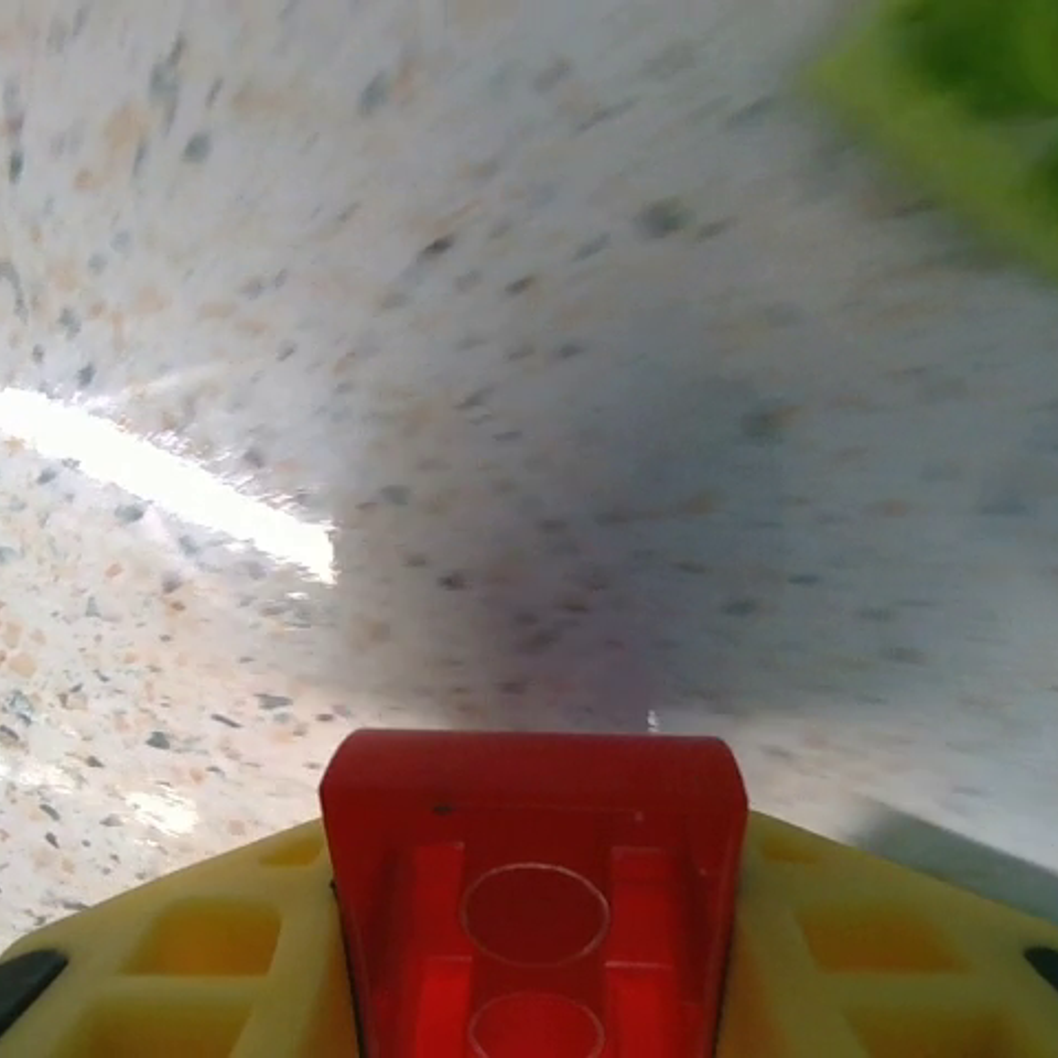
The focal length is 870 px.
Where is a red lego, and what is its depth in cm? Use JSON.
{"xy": [534, 882], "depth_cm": 7.1}
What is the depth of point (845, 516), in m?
0.098
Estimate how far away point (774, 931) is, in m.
0.066
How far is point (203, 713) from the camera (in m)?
0.113
